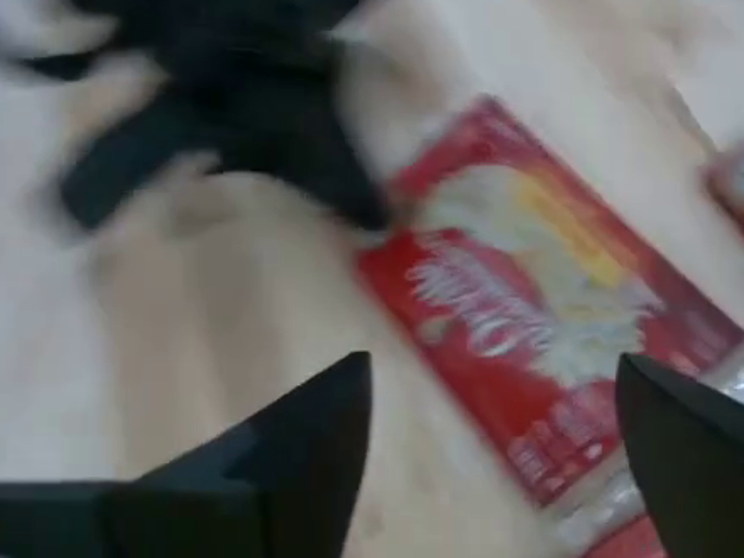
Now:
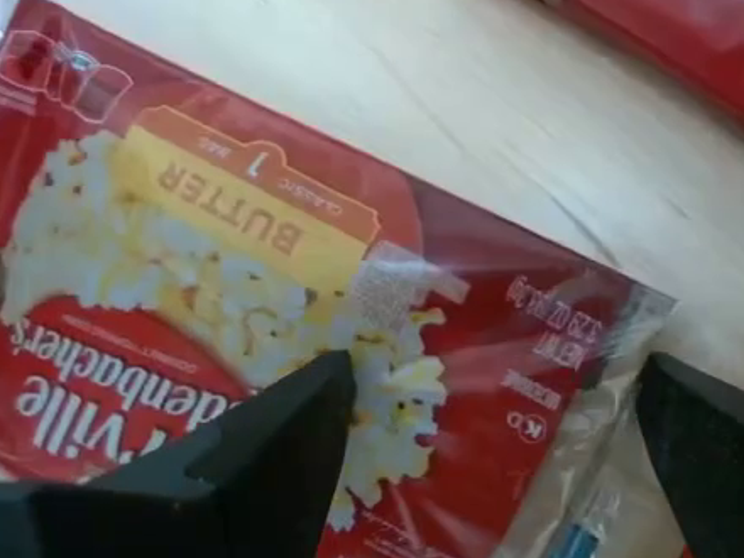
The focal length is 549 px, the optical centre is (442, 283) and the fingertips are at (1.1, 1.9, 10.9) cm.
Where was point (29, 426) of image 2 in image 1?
[415, 284]
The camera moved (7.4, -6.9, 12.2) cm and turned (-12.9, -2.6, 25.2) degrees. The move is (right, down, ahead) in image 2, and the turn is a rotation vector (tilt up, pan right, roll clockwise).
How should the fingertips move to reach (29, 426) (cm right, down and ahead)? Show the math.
In image 1: (415, 284)
Lens distortion: small
With the camera's turn undone = (415, 284) rotated by (12.9, 2.6, -25.2) degrees = (415, 169)
Disparity in x = 415 − 29 = 386 px
Pixels from centre = 415 − 442 = -27 px
Depth = (focal length × move right − pixels from centre × move ahead) ÷ disparity = (549 × 7.4 − (-27) × 12.2) ÷ 386 = (4062.6 − (-329.4)) ÷ 386 = 4392 ÷ 386 = 11.4 cm
Right of the camera = (x − centre x) × depth ÷ focal length = (29 − 442) × 11.4 ÷ 549 = -8.6 cm
Down from the camera = (y − centre y) × depth ÷ focal length = (426 − 283) × 11.4 ÷ 549 = 3.0 cm
Offset = (right, down, depth) − fingertips = (-8.6, 3.0, 11.4) − (1.1, 1.9, 10.9) = (-9.7, 1.1, 0.5) cm
Between the fingers? no
